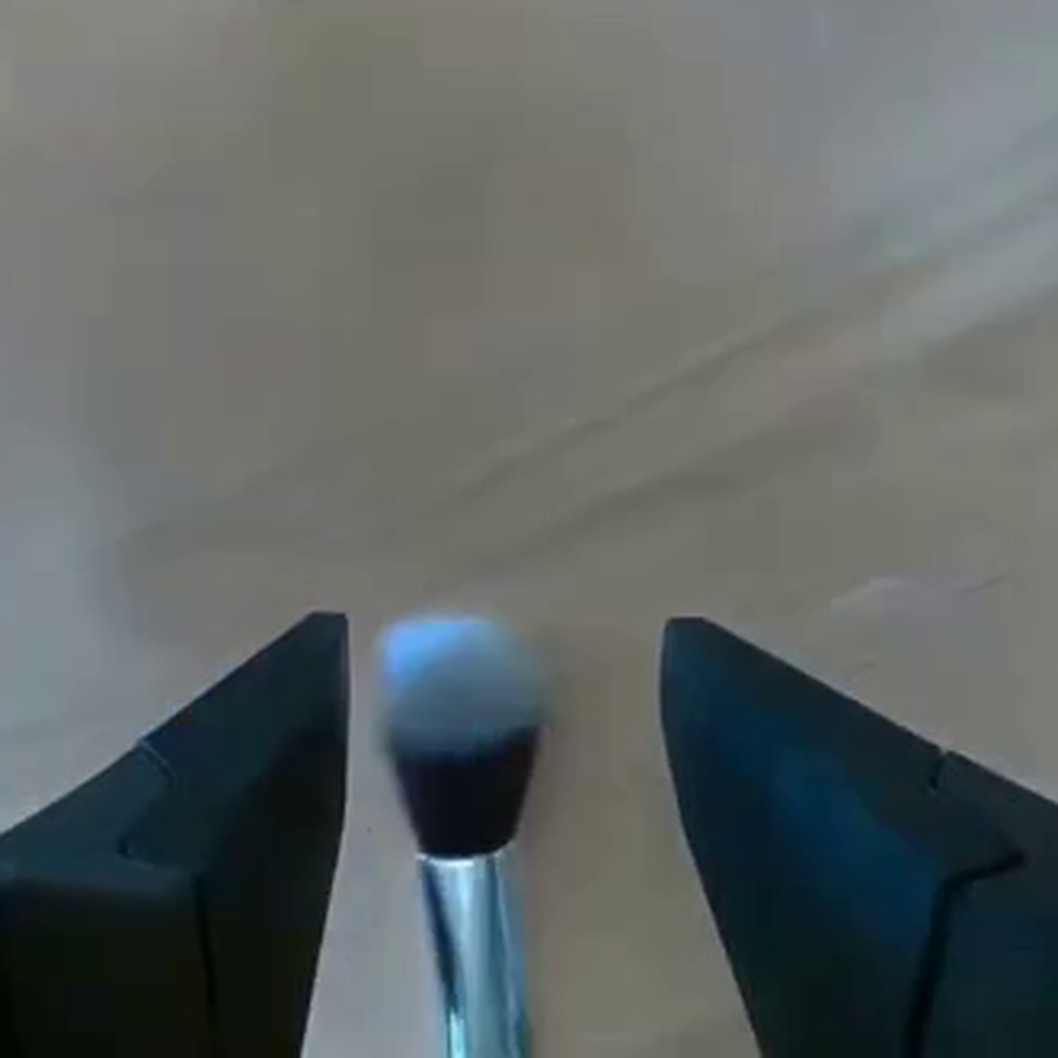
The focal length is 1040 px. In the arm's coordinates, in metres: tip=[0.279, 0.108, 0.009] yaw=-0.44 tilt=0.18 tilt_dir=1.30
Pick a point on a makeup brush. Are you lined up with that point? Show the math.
Makeup brush: at (461, 669)
Spot straight below the gripper: (522, 649)
Error right in the image ~ -0.007 m
Error up in the image ~ -0.002 m
Image right, in the arm's axes = (cos(yaw), sin(yaw)) = (cos(-0.44), sin(-0.44)) = (0.905, -0.426)
Image up, in the arm's axes = (-sin(yaw), cos(yaw)) = (0.426, 0.905)
Move = error right * image right + error up * image up = -0.007 * (0.905, -0.426) + (-0.002) * (0.426, 0.905) = (-0.007, 0.001) m
Goal = tip + move = (0.279, 0.108) + (-0.007, 0.001) = (0.272, 0.109) m
Distance to move = sqrt((-0.007)**2 + 0.001**2) = 0.007 m
Lined up (within 0.02 m)? 0.007 < 0.02, so yes
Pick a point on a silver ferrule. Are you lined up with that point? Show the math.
Silver ferrule: at (468, 883)
Spot straight below the gripper: (522, 649)
Error right in the image ~ -0.006 m
Error up in the image ~ -0.029 m
Image right, in the arm's axes = (cos(yaw), sin(yaw)) = (cos(-0.44), sin(-0.44)) = (0.905, -0.426)
Image up, in the arm's axes = (-sin(yaw), cos(yaw)) = (0.426, 0.905)
Move = error right * image right + error up * image up = -0.006 * (0.905, -0.426) + (-0.029) * (0.426, 0.905) = (-0.018, -0.024) m
Goal = tip + move = (0.279, 0.108) + (-0.018, -0.024) = (0.261, 0.084) m
Distance to move = sqrt((-0.018)**2 + (-0.024)**2) = 0.030 m
Lined up (within 0.02 m)? 0.030 >= 0.02, so no
